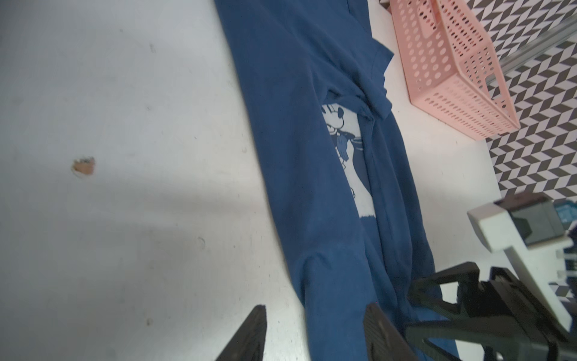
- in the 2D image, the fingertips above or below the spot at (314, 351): above
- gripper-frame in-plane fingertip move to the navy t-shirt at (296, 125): left 0.2 inches; up 2.0 inches
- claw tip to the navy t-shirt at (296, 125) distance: 5.9 inches
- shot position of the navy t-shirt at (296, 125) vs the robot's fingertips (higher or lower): higher
